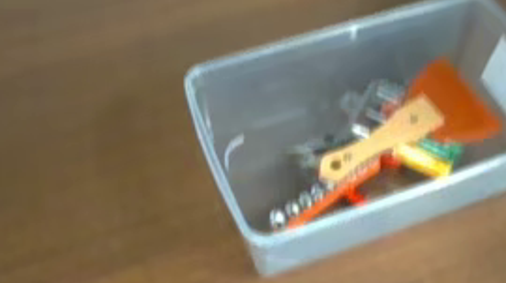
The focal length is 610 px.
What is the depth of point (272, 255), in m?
0.489
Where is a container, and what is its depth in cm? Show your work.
Position in the image: (263, 92)
Edges: (354, 19), (423, 219)
Size in pixels = √((423 − 354)² + (219 − 19)²) = 212 px
Real size ≈ 19.6 cm
Depth = focal length × real size ÷ size in pixels = 610 × 19.6 ÷ 212 = 56.4 cm
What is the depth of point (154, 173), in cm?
59.6
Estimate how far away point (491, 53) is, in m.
0.608
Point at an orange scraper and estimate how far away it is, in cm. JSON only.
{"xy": [443, 113], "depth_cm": 57.5}
